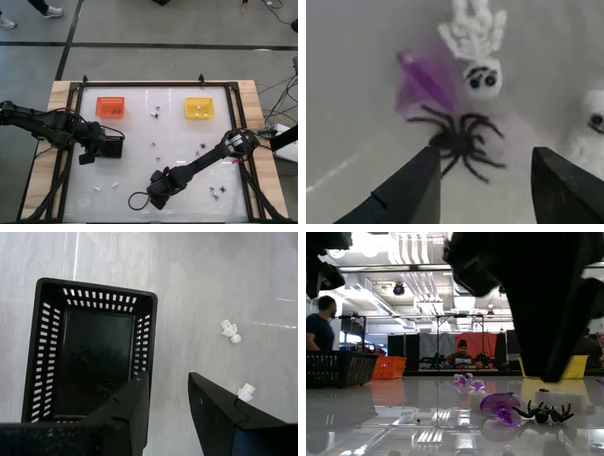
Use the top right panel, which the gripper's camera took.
Input: Which is farther away in this picture, the point at column 578, row 18 or the black spider near column 460, row 140? Tell me briefly.
Output: Looks like the black spider near column 460, row 140.
Input: Work out how far the point at column 306, row 38 is from the white skeleton near column 473, row 31. Tell me briefly.
Output: Around 6 cm.
Input: Estimate depth: the point at column 401, row 24. Tell me briefly.
Output: Roughly 12 cm.
